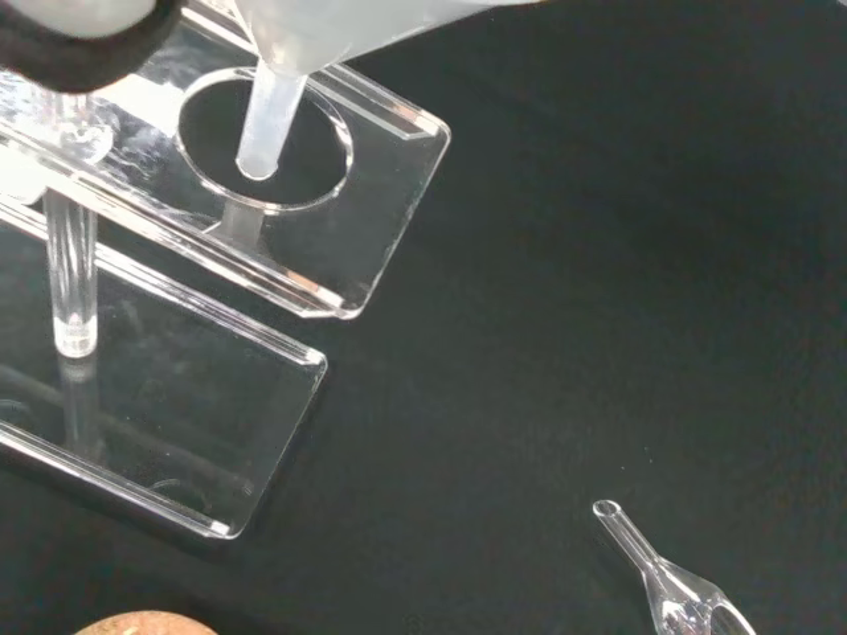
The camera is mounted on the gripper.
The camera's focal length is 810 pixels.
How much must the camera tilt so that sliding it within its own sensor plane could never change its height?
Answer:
35 degrees
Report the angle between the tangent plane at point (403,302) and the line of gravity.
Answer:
90 degrees
